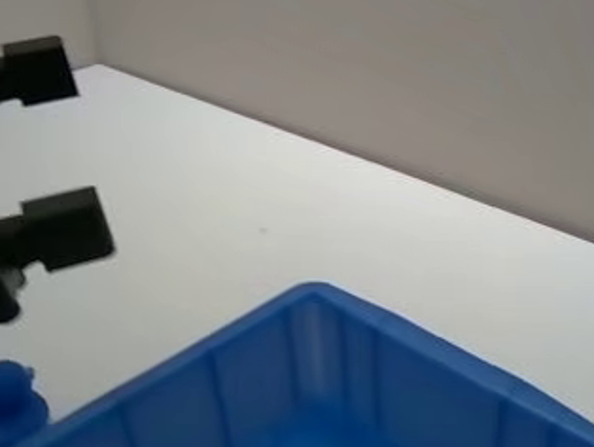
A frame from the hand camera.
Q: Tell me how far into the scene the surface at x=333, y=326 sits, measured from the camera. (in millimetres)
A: The surface at x=333, y=326 sits about 369 millimetres away.
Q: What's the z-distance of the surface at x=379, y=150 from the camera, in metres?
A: I'd say 0.665 metres.
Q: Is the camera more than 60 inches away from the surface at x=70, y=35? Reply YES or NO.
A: NO
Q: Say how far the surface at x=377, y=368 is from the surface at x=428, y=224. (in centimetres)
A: The distance is about 22.5 centimetres.
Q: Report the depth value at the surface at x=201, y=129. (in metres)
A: I'd say 0.746 metres.
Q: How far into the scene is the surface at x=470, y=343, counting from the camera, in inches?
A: Roughly 17.4 inches from the viewpoint.
